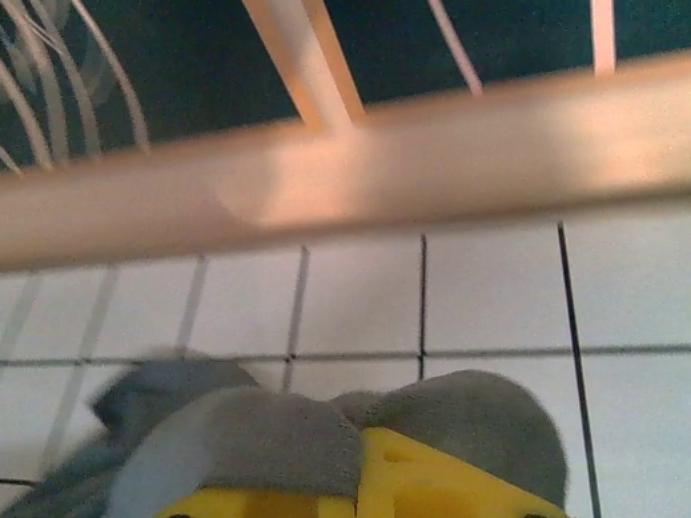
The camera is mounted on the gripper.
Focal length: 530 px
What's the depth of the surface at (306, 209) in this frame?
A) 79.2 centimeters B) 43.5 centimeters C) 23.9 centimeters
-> B)
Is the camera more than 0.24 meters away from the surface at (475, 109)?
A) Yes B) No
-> A)
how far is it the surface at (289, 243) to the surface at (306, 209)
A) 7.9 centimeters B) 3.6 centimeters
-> B)
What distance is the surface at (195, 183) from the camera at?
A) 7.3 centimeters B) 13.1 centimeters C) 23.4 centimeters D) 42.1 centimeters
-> D)
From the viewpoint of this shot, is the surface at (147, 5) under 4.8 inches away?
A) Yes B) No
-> B)
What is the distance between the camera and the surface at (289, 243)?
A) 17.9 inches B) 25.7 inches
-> A)
